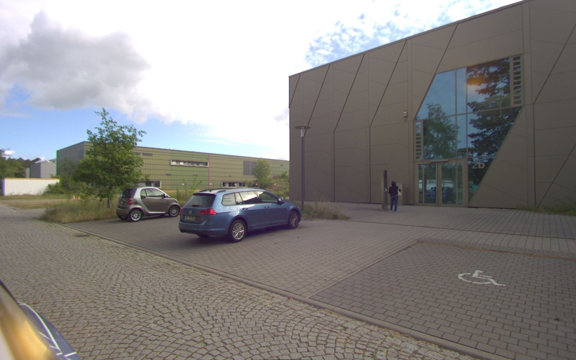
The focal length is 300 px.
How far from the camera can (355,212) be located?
1531 centimetres

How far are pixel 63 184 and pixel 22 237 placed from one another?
4499 centimetres

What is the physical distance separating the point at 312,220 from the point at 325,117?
37.1ft

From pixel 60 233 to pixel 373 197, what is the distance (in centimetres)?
1628

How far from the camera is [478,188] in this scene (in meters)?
15.5

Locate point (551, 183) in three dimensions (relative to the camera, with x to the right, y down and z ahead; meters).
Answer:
(12.21, 0.19, 13.64)

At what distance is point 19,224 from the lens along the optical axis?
43.2ft

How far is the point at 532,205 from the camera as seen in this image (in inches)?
552

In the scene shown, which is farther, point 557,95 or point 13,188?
point 13,188

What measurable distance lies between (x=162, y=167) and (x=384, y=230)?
70221 mm

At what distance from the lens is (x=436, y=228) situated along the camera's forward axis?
9.66 metres

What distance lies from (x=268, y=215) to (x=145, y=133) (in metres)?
11.4

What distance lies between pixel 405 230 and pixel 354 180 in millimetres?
10861

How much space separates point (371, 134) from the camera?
1946cm

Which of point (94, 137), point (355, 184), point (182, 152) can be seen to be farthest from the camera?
point (182, 152)

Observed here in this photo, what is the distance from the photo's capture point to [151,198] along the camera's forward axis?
14.2 meters

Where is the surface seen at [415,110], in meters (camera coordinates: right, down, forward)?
(7.81, -3.93, 17.66)

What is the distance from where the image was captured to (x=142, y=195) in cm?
1380

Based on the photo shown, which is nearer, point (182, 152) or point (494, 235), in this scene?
point (494, 235)

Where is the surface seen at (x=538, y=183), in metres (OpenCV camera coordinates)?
(11.88, 0.20, 13.95)

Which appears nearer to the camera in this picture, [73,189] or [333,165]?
[333,165]

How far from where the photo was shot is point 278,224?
9.77 m

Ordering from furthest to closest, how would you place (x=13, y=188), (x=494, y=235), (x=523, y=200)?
(x=13, y=188)
(x=523, y=200)
(x=494, y=235)
